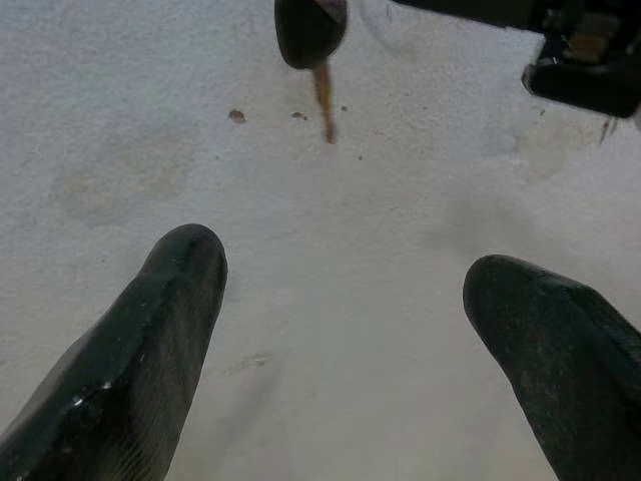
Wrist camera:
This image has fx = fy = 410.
nearer of point 471,286 and point 86,215: Point 471,286.
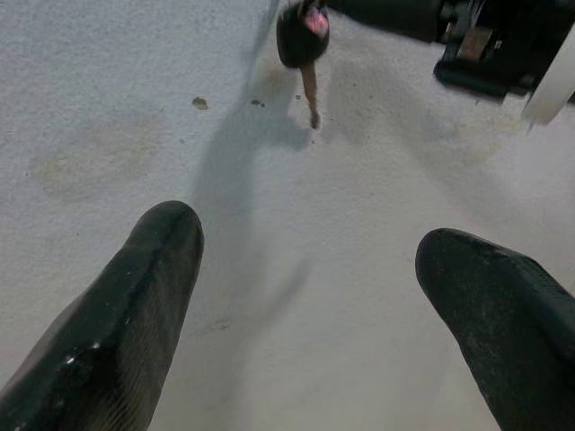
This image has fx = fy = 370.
nearer of point 169,19 and point 308,201: Point 169,19.
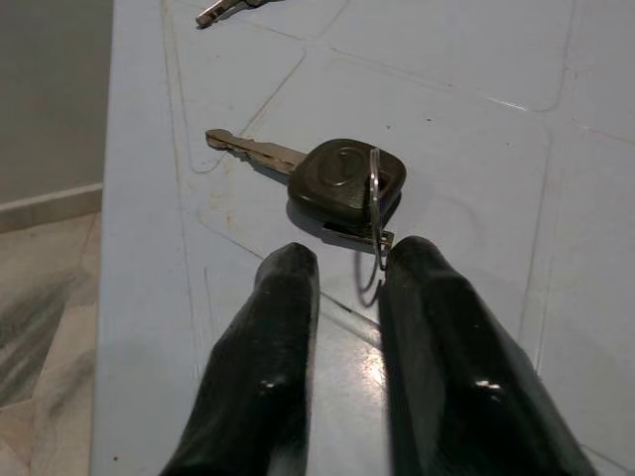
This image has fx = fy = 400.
nearer of point 346,286 and point 408,18: Point 346,286.
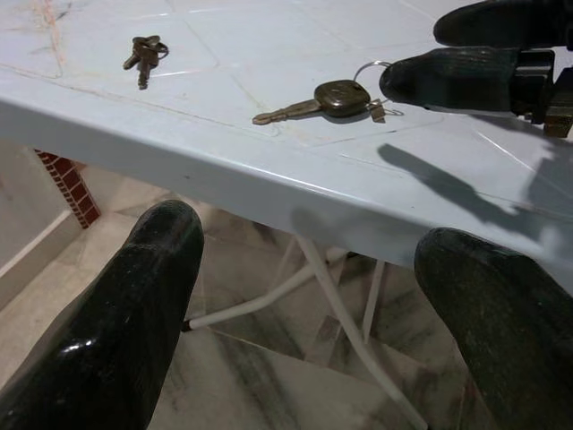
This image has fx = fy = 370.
nearer of point 453,110 and point 311,82: Point 453,110.
